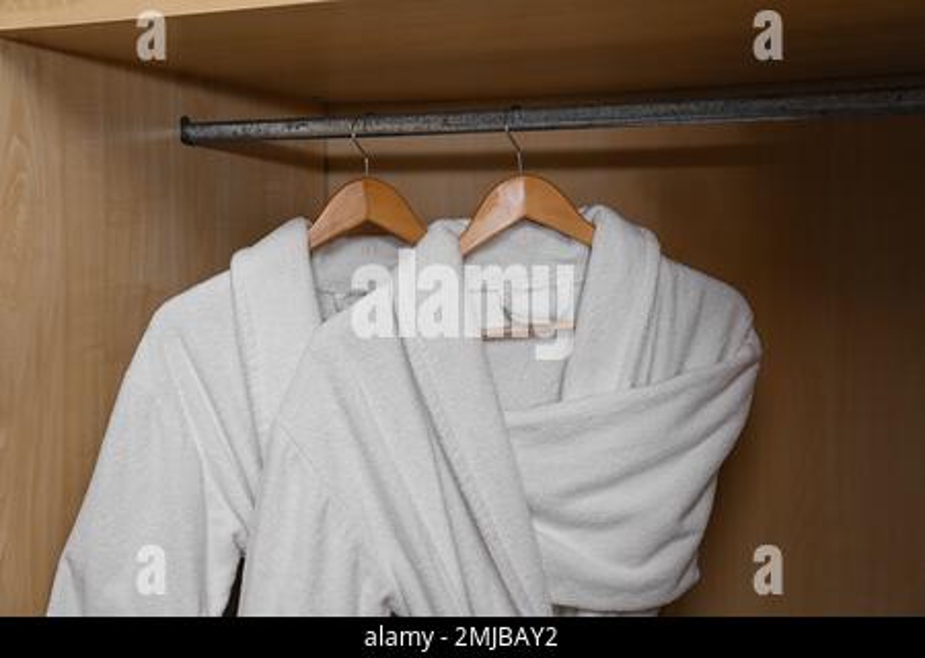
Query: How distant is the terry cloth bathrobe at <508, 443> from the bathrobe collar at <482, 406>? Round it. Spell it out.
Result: five centimetres
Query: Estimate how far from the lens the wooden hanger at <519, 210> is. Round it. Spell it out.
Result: one hundred ninety-three centimetres
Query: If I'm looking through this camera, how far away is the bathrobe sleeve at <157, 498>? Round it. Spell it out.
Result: one hundred eighty-seven centimetres
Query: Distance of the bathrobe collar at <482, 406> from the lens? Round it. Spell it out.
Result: one hundred eighty-two centimetres
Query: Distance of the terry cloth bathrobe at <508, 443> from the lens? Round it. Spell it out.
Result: one hundred eighty-two centimetres
